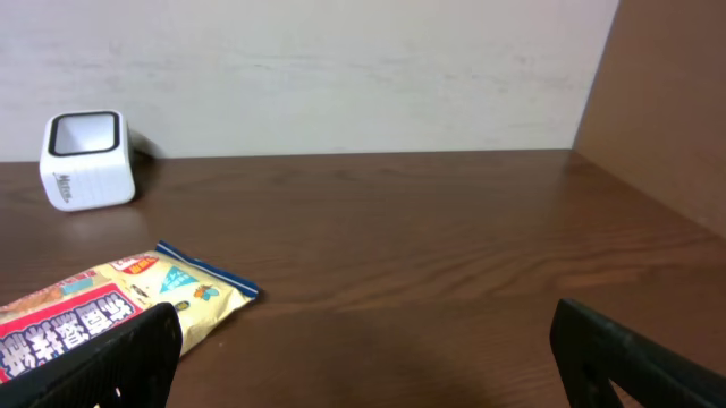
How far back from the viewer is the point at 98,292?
10.56 inches

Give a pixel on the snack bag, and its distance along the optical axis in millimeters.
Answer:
(114, 307), 260 millimeters

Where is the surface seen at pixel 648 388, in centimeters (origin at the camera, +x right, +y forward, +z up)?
(5.1, 6.5, -3.3)

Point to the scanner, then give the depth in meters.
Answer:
(85, 161), 0.406 meters

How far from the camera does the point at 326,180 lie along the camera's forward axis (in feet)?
1.744

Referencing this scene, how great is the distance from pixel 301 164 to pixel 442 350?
1.219 ft

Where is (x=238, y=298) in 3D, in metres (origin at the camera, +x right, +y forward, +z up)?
(-0.098, 0.297, -0.078)

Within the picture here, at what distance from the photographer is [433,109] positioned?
60.3 cm

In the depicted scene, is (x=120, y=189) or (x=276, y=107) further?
(x=276, y=107)

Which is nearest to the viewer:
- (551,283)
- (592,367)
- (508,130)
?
(592,367)

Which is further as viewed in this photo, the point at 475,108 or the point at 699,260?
the point at 475,108

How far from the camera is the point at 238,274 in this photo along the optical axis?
1.143 feet

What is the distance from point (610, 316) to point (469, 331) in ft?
0.444

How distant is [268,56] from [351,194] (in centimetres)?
23.0

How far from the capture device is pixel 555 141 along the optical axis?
0.674m

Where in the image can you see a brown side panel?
[668,113]

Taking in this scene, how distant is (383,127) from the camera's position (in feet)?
1.983

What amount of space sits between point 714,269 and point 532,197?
20.2 cm

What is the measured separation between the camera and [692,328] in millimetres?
317

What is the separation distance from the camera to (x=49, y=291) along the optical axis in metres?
0.265
